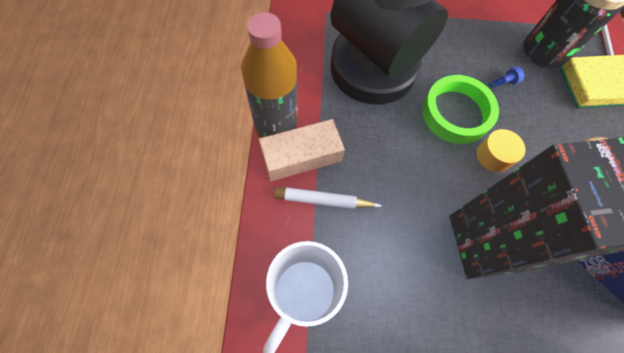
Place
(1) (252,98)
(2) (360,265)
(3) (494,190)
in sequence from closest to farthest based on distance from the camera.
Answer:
(3) (494,190) < (1) (252,98) < (2) (360,265)

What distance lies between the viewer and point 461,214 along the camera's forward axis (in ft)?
1.361

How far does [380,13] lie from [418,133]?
17.0 centimetres

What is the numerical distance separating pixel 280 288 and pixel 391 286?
128 millimetres

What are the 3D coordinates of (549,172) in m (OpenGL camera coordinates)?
(0.181, 0.003, -0.270)

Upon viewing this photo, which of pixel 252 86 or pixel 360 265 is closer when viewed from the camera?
pixel 252 86

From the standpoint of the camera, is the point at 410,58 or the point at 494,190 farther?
the point at 410,58

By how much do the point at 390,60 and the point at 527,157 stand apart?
242 millimetres

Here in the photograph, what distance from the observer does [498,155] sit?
1.467ft

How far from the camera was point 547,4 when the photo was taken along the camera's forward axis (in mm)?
591

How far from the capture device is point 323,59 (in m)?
0.533

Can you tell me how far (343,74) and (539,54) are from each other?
0.297 m

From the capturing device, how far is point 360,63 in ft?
1.564

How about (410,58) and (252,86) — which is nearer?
(252,86)

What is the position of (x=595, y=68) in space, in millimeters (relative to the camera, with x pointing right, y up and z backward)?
(409, 156, -511)

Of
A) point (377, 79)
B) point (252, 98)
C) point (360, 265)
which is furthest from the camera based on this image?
point (377, 79)

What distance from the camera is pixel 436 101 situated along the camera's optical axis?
0.511 meters

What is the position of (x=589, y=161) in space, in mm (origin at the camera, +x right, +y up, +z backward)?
(203, 11, -258)

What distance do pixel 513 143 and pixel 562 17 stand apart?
184mm

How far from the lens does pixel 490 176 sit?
1.541 ft

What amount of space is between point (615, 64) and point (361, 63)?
376 mm

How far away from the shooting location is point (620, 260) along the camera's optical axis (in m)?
0.379

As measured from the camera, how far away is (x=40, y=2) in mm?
1555
